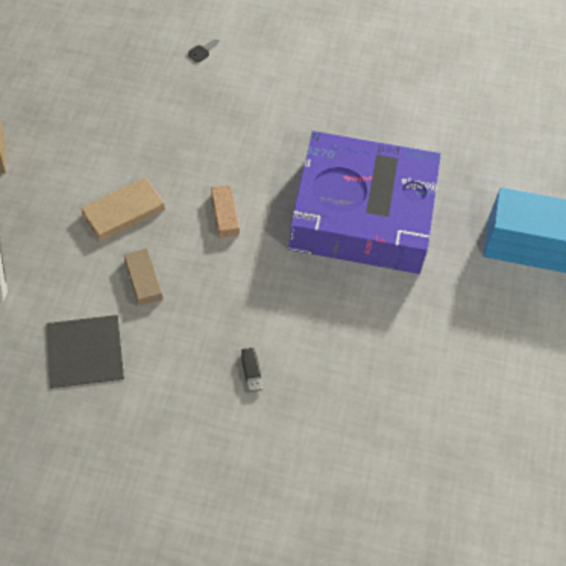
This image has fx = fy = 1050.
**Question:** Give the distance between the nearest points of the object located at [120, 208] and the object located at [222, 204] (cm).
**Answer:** 4.8

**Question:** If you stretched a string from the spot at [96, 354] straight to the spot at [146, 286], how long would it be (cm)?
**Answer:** 8.0

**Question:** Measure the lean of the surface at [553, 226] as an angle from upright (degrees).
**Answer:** 90

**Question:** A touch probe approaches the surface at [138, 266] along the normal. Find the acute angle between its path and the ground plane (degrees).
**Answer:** 89

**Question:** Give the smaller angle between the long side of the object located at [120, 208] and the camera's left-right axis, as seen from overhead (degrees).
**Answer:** 33

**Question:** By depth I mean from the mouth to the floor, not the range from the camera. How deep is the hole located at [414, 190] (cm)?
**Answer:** 0.5

